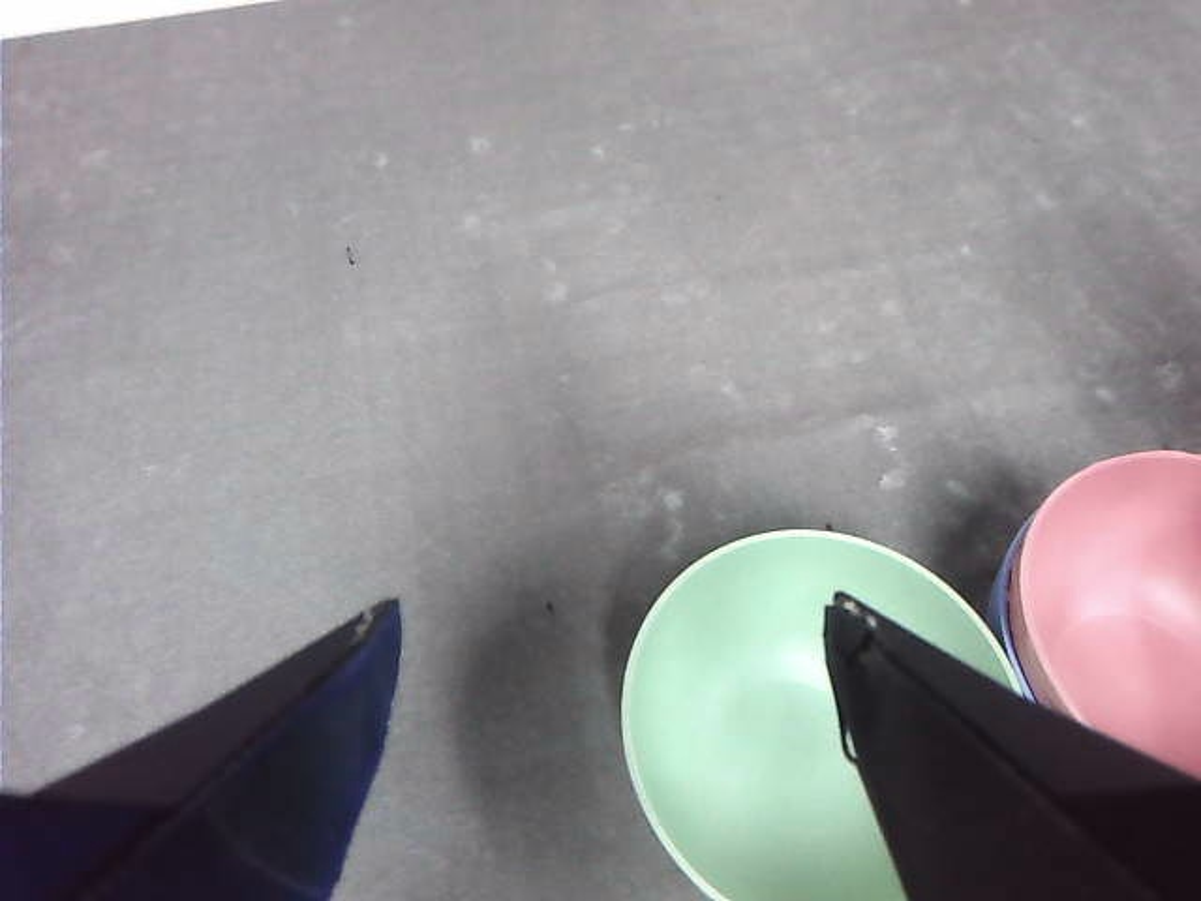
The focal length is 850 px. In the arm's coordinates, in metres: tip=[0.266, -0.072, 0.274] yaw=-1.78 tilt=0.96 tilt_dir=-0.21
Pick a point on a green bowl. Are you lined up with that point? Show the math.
Green bowl: pixel (747, 789)
Where the gripper would land if it went straight down: (618, 887)
Gap right in the image: about 0.055 m
Gap up in the image: about 0.036 m
Image right, in the arm's axes = (cos(yaw), sin(yaw)) = (cos(-1.78), sin(-1.78)) = (-0.208, -0.978)
Image up, in the arm's axes = (-sin(yaw), cos(yaw)) = (0.978, -0.208)
Move = gap right * image right + gap up * image up = 0.055 * (-0.208, -0.978) + 0.036 * (0.978, -0.208) = (0.024, -0.061) m
Goal = tip + move = (0.266, -0.072) + (0.024, -0.061) = (0.290, -0.133) m
Length of the move = sqrt(0.024^2 + (-0.061)^2) = 0.066 m
Lined up (within 0.02 m)? 0.066 >= 0.02, so no
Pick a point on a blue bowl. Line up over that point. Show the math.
Blue bowl: pixel (999, 599)
Where the gripper would land if it went straight down: (618, 887)
Gap right in the image: about 0.158 m
Gap up in the image: about 0.099 m
Image right, in the arm's axes = (cos(yaw), sin(yaw)) = (cos(-1.78), sin(-1.78)) = (-0.208, -0.978)
Image up, in the arm's axes = (-sin(yaw), cos(yaw)) = (0.978, -0.208)
Move = gap right * image right + gap up * image up = 0.158 * (-0.208, -0.978) + 0.099 * (0.978, -0.208) = (0.064, -0.175) m
Goal = tip + move = (0.266, -0.072) + (0.064, -0.175) = (0.330, -0.247) m
Length of the move = sqrt(0.064^2 + (-0.175)^2) = 0.186 m
Lined up already (within 0.02 m)? 0.186 >= 0.02, so no
